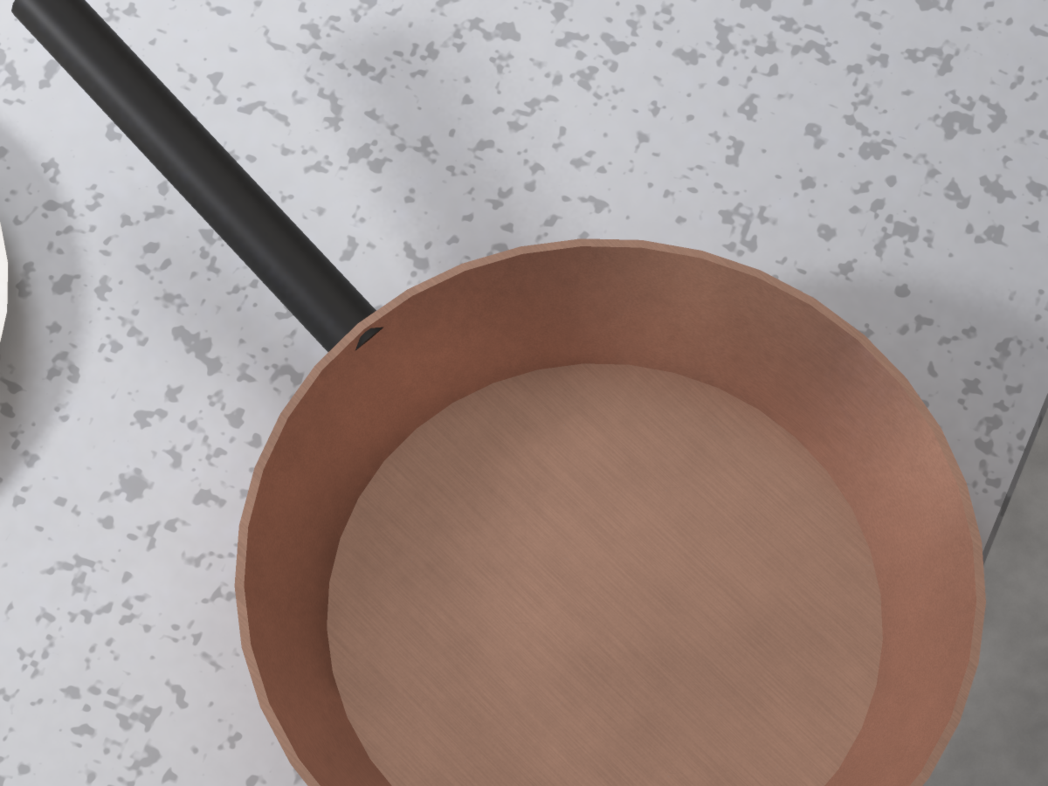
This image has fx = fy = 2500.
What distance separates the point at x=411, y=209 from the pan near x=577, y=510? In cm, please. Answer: About 13.5 cm.
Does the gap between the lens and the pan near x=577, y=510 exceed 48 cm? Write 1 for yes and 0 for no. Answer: 1
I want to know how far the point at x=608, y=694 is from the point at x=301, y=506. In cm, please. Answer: About 11.9 cm.
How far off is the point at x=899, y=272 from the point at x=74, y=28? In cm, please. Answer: About 30.3 cm.
